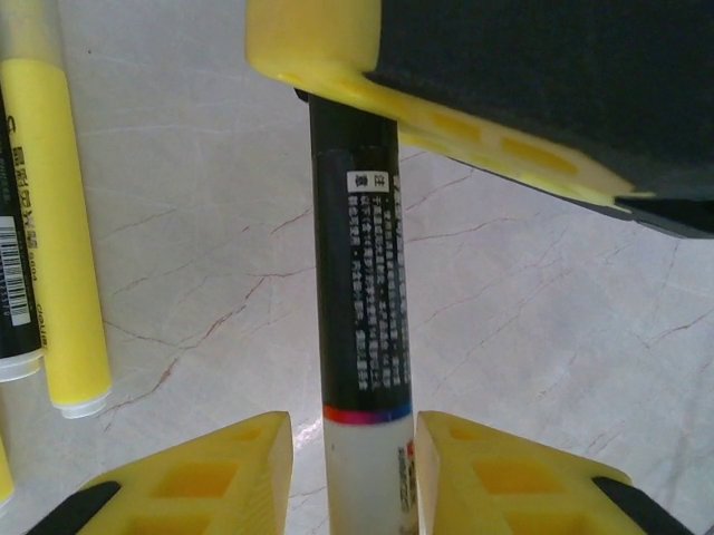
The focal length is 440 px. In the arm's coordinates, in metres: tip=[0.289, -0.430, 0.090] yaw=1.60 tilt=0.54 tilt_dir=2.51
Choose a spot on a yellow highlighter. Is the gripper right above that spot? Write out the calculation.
Yellow highlighter: at (36, 89)
Where the gripper would land: (354, 434)
Error right in the picture ≈ -0.070 m
Error up in the picture ≈ 0.082 m
Picture right, in the arm's axes = (cos(yaw), sin(yaw)) = (cos(1.60), sin(1.60)) = (-0.029, 1.000)
Picture up, in the arm's axes = (-sin(yaw), cos(yaw)) = (-1.000, -0.029)
Move = error right × picture right + error up × picture up = -0.070 × (-0.029, 1.000) + 0.082 × (-1.000, -0.029) = (-0.080, -0.072) m
New position = tip + move = (0.289, -0.430) + (-0.080, -0.072) = (0.209, -0.502) m
Distance to move = √((-0.080)² + (-0.072)²) = 0.108 m
Lined up (within 0.02 m)? 0.108 ≥ 0.02, so no
